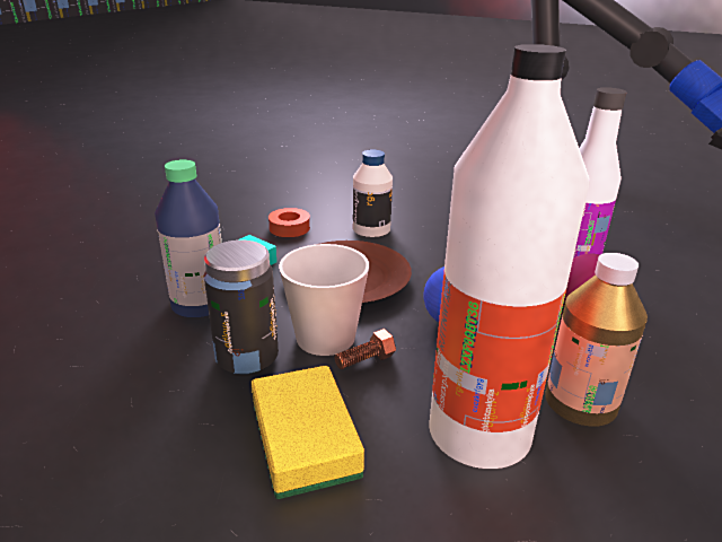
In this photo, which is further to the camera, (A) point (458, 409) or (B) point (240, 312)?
(B) point (240, 312)

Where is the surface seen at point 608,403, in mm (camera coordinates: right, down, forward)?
(211, 113, 496)

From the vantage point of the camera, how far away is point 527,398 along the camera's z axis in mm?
435

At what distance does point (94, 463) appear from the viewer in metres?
0.464

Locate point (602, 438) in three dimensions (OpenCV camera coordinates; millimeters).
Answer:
(206, 143, 495)

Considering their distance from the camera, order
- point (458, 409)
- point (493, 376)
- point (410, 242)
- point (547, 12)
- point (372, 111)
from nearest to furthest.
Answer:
point (493, 376), point (458, 409), point (410, 242), point (547, 12), point (372, 111)

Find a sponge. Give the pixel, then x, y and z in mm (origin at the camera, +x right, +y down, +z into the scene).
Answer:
(306, 431), at (-43, 126, 456)

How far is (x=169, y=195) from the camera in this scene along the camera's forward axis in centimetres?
58.9

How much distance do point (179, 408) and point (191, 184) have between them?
0.223m

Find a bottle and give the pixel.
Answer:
(507, 267)

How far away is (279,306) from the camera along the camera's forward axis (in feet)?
2.183

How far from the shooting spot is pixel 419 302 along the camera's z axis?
2.224 feet

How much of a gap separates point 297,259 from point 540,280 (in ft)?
0.936

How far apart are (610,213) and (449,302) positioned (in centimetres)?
33.8

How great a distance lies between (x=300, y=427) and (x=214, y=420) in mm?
93

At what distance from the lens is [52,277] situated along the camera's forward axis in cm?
71.5

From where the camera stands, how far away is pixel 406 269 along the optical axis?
2.350 feet

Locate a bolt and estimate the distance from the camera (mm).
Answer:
(369, 350), 569 mm

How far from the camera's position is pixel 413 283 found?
0.713 m

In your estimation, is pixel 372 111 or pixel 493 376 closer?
pixel 493 376
